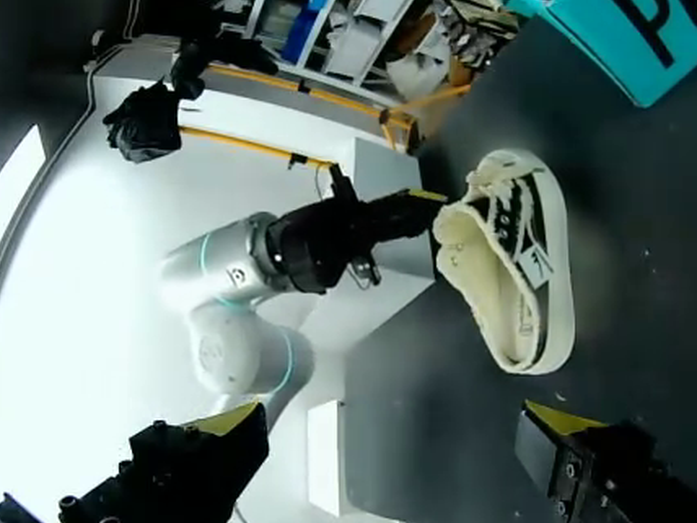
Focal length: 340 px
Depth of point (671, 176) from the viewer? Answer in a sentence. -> The range from the camera to point (671, 176) is 18.6 cm.
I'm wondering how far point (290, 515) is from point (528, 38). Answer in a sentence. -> Point (528, 38) and point (290, 515) are 186.4 cm apart.
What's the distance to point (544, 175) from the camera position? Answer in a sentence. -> Looking through the camera, point (544, 175) is about 30.8 cm away.
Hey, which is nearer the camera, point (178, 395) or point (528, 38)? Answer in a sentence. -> Between point (178, 395) and point (528, 38), the one more in the foreground is point (528, 38).
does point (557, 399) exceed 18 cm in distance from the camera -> Yep
